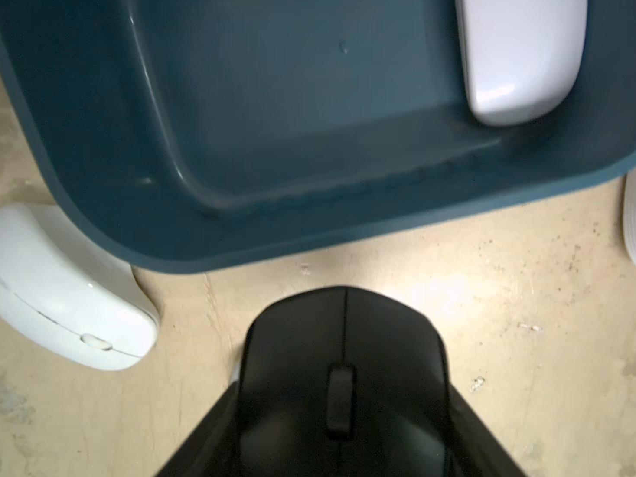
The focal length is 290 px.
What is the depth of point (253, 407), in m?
0.071
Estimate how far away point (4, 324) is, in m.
0.182
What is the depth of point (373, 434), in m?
0.068
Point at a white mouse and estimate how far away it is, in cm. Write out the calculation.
Pixel: (523, 18)
Endpoints: (461, 52), (582, 52)
Size in pixels = 582 - 461 = 121 px
Actual size ≈ 5.2 cm
Depth = focal length · actual size / size in pixels = 290 · 5.2 / 121 = 12.5 cm
